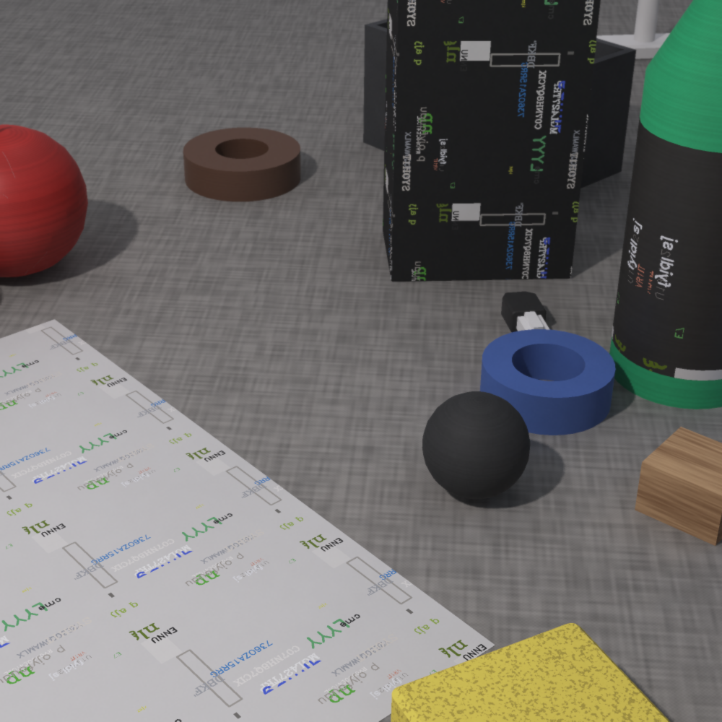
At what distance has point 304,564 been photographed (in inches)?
18.81

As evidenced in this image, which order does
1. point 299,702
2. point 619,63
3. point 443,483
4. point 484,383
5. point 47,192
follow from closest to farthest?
1. point 299,702
2. point 443,483
3. point 484,383
4. point 47,192
5. point 619,63

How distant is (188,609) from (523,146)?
298 millimetres

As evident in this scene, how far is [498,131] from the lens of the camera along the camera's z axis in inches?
24.86

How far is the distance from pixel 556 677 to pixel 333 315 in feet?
0.945

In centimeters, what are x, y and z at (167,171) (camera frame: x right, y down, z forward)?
(-11.8, -11.6, 79.3)

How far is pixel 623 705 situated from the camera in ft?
1.240

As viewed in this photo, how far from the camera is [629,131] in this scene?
0.859 m

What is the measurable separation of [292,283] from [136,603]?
9.80 inches

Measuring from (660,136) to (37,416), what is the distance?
287 millimetres

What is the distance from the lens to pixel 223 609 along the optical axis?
457 millimetres

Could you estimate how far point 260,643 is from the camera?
1.451 feet

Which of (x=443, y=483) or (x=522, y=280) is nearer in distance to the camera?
(x=443, y=483)

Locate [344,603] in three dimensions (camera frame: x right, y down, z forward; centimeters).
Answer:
(-0.6, 8.6, 46.0)

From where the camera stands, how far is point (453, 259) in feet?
2.185

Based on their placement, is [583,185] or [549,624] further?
[583,185]

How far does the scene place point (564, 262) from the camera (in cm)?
67.1
